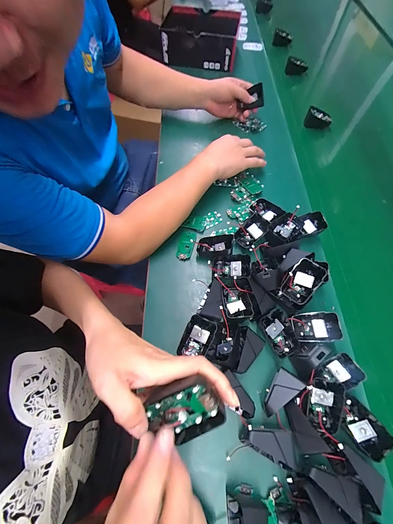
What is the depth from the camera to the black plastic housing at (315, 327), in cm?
37.3
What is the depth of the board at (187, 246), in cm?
45.9
